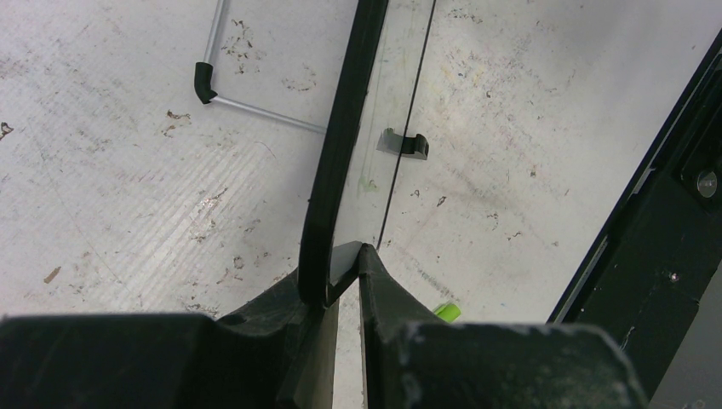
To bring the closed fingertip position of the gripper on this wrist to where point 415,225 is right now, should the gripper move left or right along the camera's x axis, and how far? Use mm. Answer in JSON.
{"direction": "right", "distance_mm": 51}

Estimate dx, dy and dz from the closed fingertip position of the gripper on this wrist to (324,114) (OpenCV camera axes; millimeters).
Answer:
(-20, -88, 127)

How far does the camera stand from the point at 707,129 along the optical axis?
0.384m

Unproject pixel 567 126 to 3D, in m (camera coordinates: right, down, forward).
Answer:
(0.195, -0.077, 0.342)

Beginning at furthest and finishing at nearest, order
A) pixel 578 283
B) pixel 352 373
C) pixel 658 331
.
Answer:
1. pixel 658 331
2. pixel 578 283
3. pixel 352 373

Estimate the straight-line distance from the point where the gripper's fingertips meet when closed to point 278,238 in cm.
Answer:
13.1

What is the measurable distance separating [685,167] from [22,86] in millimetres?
568

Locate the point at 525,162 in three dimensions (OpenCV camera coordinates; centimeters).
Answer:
(15.0, -4.2, 33.0)

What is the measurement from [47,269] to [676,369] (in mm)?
571

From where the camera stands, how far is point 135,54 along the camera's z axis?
0.786 feet

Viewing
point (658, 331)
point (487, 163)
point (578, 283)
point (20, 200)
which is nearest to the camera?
point (20, 200)

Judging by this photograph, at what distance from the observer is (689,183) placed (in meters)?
0.381

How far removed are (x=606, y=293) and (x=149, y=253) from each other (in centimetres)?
40.4

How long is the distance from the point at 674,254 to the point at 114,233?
1.686ft

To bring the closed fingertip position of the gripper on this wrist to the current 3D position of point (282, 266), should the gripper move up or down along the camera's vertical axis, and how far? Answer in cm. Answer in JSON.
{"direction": "down", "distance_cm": 2.5}

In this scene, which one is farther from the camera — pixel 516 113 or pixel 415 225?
pixel 516 113

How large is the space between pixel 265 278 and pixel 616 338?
347 millimetres

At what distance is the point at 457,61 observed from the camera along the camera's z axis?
1.010 ft

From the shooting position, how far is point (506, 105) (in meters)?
0.322

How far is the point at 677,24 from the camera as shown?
0.378m

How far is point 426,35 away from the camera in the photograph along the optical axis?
0.299 m

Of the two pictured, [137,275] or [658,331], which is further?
[658,331]

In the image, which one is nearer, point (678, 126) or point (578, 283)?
point (578, 283)

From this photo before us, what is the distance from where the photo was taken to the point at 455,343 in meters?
0.032

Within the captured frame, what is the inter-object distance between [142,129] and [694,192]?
0.519 meters

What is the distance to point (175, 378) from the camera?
0.103 ft

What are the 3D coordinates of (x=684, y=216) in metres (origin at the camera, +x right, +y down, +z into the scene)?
(0.346, 0.007, 0.386)
